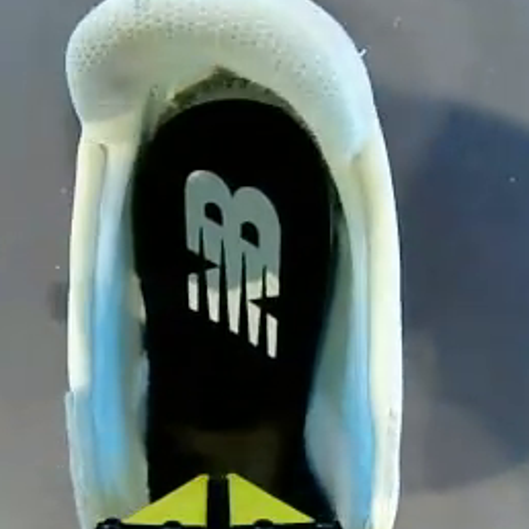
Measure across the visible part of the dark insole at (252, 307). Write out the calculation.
True size ~ 5.8 cm
Endpoints: (146, 307), (327, 307)
Size in pixels = 327 - 146 = 181 px
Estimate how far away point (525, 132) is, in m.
0.14
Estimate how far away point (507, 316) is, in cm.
16.8
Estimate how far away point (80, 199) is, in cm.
8.8
